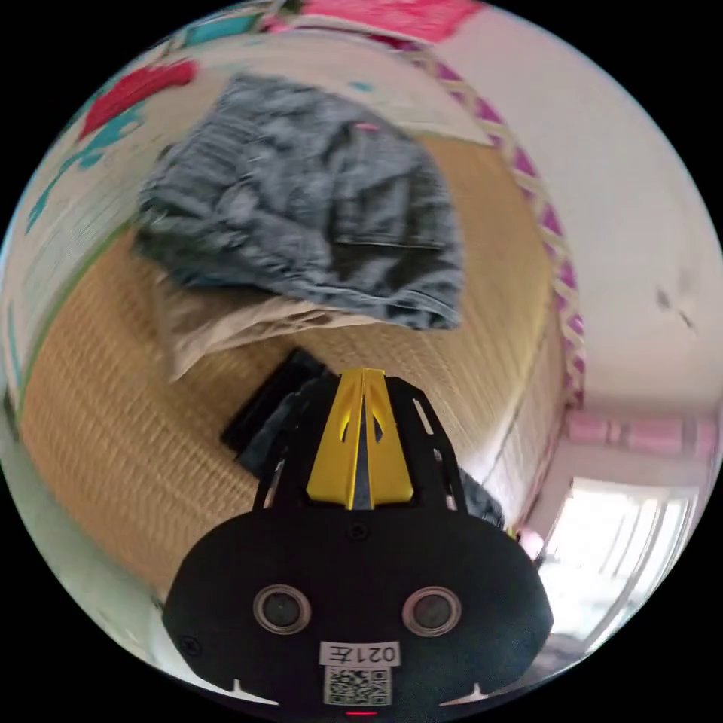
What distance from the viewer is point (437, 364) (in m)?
0.376

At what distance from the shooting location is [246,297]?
171 mm

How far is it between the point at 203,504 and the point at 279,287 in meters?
0.270

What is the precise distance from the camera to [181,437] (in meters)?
0.177

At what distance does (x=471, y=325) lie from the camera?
0.434 metres

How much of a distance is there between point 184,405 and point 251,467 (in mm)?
104

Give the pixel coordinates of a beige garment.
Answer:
(226,327)

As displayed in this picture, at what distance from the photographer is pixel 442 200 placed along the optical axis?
0.203 m

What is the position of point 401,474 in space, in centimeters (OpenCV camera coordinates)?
(1.3, 3.6, 6.7)

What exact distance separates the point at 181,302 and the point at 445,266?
26.6cm

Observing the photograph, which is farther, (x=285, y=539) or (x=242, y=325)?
(x=242, y=325)

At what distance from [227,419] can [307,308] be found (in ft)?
0.499

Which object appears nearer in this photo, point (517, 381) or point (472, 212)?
point (472, 212)

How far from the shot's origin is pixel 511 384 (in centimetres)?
59.1

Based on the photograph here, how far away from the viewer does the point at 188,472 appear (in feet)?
0.587

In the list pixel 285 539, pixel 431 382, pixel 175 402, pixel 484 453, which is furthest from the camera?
pixel 484 453

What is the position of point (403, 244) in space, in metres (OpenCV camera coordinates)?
(0.042, -0.126, 0.194)

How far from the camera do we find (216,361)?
0.650 feet
